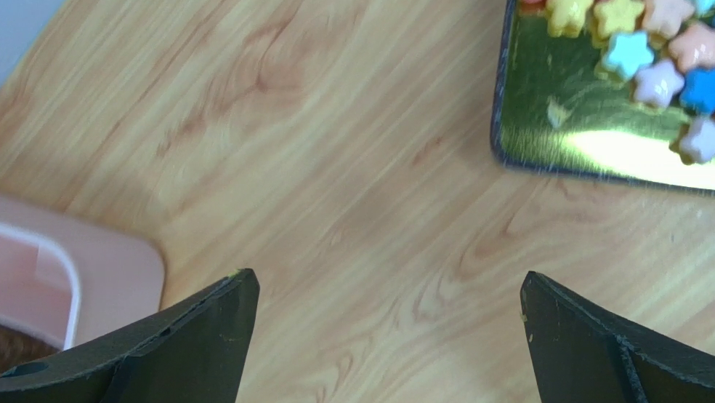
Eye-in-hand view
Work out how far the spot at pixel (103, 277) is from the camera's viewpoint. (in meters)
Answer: 0.272 meters
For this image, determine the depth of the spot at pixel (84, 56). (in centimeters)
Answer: 35.0 centimeters
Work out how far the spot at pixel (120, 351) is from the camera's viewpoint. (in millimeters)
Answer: 84 millimeters
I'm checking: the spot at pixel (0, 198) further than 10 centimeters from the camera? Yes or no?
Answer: yes
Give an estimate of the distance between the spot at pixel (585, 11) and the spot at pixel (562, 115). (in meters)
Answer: 0.054 meters
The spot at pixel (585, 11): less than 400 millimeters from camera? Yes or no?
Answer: yes
